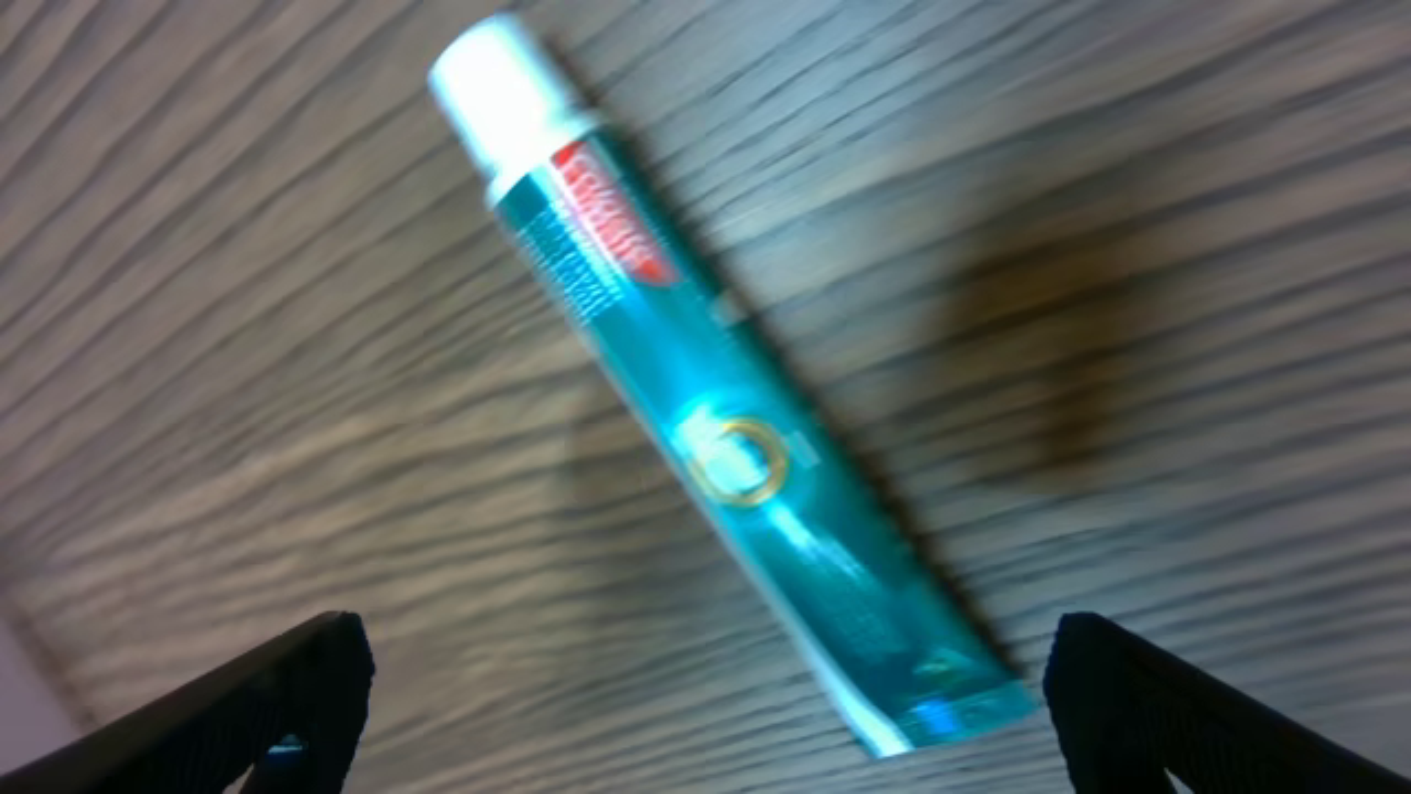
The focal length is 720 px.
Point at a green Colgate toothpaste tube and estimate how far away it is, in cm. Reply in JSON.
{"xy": [922, 691], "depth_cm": 12.6}
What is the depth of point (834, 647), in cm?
12.4
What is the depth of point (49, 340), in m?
0.17
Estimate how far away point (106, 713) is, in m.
0.20
